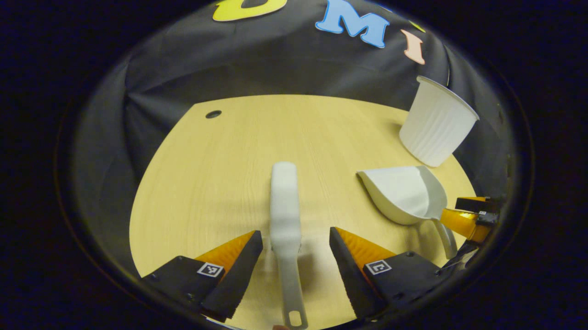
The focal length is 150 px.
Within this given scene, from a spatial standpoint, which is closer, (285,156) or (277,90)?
(285,156)

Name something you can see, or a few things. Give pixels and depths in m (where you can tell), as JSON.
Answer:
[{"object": "garbage bin", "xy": [434, 122]}, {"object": "wooden desktop", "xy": [239, 151], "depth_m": 0.330}, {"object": "dustpan", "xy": [404, 192]}, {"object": "small white broom", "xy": [285, 215]}]

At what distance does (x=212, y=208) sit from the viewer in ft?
0.780

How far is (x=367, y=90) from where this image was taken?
0.492 metres

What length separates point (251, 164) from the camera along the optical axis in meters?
0.307

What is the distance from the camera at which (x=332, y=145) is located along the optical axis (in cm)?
35.6

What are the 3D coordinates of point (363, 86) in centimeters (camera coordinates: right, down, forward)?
(29.2, -38.2, 47.3)

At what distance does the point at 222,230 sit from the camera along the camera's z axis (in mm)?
212

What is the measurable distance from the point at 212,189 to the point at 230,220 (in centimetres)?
8.6

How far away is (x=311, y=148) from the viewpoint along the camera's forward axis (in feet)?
1.132

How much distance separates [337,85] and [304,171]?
0.452m

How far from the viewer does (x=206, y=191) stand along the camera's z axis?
0.259 meters

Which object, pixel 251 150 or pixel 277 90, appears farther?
pixel 277 90

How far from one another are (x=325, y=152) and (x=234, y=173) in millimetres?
213

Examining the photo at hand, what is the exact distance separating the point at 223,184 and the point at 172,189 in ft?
0.463

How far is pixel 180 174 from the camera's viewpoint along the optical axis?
279 millimetres

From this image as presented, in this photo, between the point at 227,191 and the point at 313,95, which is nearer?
the point at 227,191

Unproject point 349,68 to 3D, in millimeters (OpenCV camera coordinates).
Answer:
(209, -419, 394)
